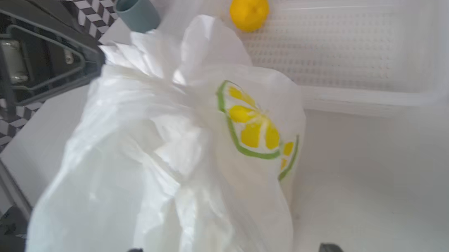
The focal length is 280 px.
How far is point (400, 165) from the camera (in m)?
0.339
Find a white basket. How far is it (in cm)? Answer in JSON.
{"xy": [359, 33], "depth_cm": 45.1}
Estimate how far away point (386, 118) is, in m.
0.372
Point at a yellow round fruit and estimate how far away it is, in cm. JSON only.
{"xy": [249, 11], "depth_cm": 49.4}
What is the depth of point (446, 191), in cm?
31.1
